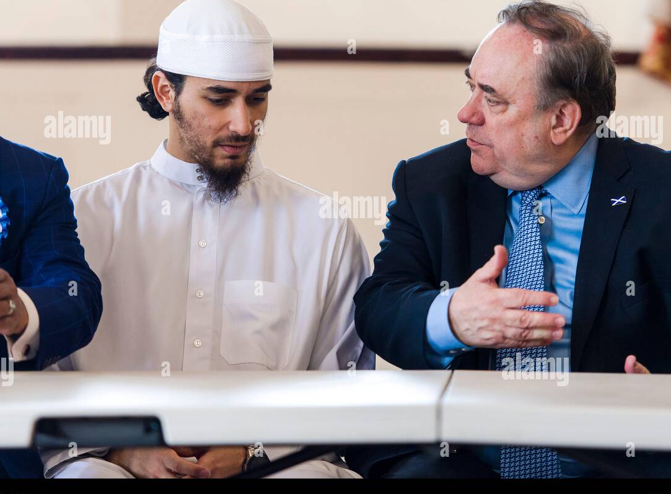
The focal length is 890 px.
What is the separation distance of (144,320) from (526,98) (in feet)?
3.87

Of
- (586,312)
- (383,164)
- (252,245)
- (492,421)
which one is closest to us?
(492,421)

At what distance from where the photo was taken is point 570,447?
1341mm

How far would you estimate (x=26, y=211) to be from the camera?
224 cm

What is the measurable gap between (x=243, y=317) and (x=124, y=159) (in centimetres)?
210

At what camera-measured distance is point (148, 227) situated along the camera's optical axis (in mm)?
2518

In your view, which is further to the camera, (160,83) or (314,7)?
(314,7)

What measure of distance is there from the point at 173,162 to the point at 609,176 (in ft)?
3.97

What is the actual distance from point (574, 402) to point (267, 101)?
147 centimetres

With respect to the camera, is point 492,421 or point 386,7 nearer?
point 492,421

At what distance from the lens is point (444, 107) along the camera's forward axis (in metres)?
4.34

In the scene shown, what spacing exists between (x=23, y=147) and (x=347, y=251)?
0.92 meters

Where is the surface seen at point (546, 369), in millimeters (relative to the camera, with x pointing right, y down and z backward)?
(497, 289, -2104)

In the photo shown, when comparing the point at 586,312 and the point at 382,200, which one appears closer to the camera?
the point at 586,312

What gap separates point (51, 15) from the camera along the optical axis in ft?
14.3

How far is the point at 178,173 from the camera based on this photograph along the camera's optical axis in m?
2.59

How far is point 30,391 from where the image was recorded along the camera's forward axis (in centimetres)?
147

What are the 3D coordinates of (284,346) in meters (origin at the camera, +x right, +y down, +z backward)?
(-0.14, 0.27, -2.47)

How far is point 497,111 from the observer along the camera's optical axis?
7.59 ft

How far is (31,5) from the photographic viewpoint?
4380 mm

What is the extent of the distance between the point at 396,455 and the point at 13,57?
3140mm

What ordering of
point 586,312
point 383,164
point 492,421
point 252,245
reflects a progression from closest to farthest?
point 492,421
point 586,312
point 252,245
point 383,164

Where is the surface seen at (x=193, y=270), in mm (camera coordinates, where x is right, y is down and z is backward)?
(-393, 65, -2485)
